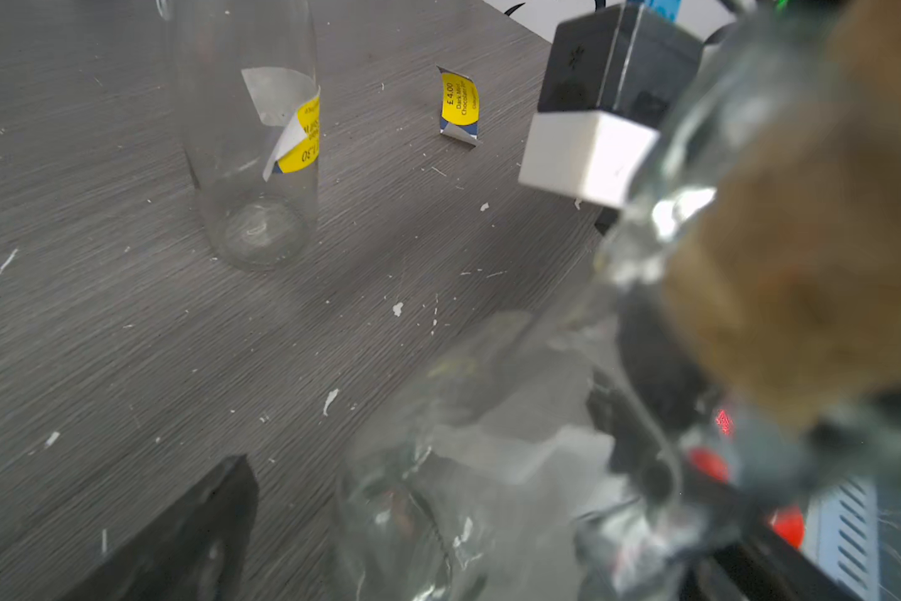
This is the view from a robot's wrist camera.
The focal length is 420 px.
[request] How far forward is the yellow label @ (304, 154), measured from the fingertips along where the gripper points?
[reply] Still 179 millimeters.
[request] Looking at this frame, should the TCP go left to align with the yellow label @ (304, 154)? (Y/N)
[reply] Y.
